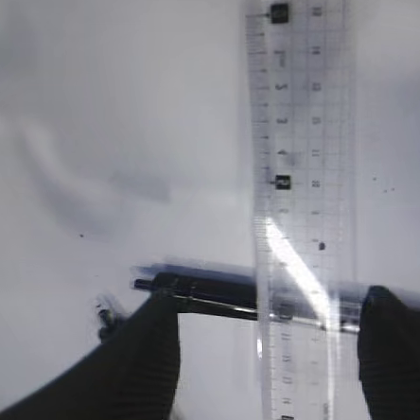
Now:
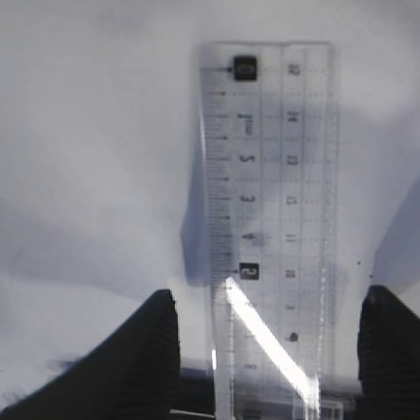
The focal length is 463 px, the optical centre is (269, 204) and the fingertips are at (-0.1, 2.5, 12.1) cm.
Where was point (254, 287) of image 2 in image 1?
[287, 195]
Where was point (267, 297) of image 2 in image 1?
[297, 205]
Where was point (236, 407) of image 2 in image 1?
[273, 302]
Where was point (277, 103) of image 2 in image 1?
[304, 40]
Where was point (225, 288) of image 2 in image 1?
[265, 196]
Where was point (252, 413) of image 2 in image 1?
[286, 307]
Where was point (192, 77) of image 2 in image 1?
[239, 22]
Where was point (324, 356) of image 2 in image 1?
[346, 259]
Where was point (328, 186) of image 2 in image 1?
[345, 107]
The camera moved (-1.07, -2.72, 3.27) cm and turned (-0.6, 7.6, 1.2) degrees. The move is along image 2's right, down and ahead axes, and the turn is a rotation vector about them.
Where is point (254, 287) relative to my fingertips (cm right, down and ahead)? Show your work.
Match in image 1: (287, 195)
Lens distortion: small
Without the rotation = (287, 195) rotated by (0.6, -7.6, -1.2) degrees = (225, 190)
Parallax in y = 190 − 287 = -97 px
Pixels from centre = 190 − 204 = -14 px
Depth = (focal length × move down − pixels from centre × move ahead) ÷ parallax = (463 × (-2.72) − (-14) × 3.27) ÷ (-97) = (-1259.36 − (-45.78)) ÷ (-97) = -1213.58 ÷ (-97) = 12.5 cm
Right of the camera = (x − centre x) × depth ÷ focal length = (254 − 269) × 12.5 ÷ 463 = -0.4 cm
Down from the camera = (y − centre y) × depth ÷ focal length = (287 − 204) × 12.5 ÷ 463 = 2.2 cm
From the fingertips = (right, down, depth) − fingertips = (-0.4, 2.2, 12.5) − (-0.1, 2.5, 12.1) = (-0.3, -0.3, 0.4) cm
Between the fingers? yes
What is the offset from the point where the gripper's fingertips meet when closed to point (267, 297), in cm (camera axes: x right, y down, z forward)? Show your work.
Match in image 1: (297, 205)
Lens distortion: small
Without the rotation = (297, 205) rotated by (0.6, -7.6, -1.2) degrees = (235, 200)
Parallax in y = 200 − 297 = -97 px
Pixels from centre = 200 − 204 = -4 px
Depth = (focal length × move down − pixels from centre × move ahead) ÷ parallax = (463 × (-2.72) − (-4) × 3.27) ÷ (-97) = (-1259.36 − (-13.08)) ÷ (-97) = -1246.28 ÷ (-97) = 12.8 cm
Right of the camera = (x − centre x) × depth ÷ focal length = (267 − 269) × 12.8 ÷ 463 = -0.1 cm
Down from the camera = (y − centre y) × depth ÷ focal length = (297 − 204) × 12.8 ÷ 463 = 2.6 cm
From the fingertips = (right, down, depth) − fingertips = (-0.1, 2.6, 12.8) − (-0.1, 2.5, 12.1) = (0.0, 0.1, 0.7) cm
Between the fingers? maybe
